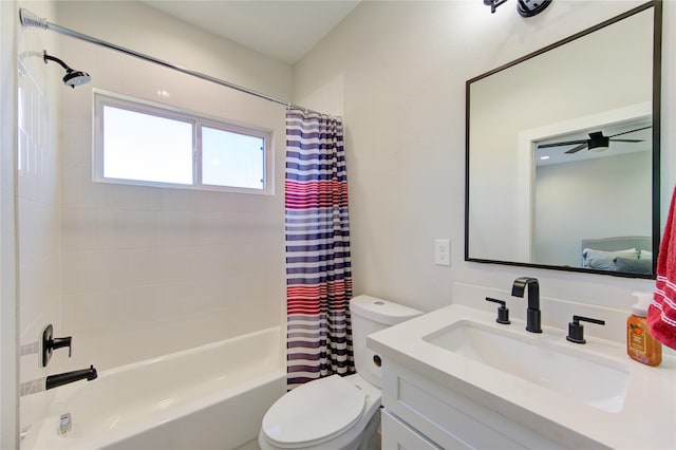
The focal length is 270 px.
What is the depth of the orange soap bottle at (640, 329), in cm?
70.1
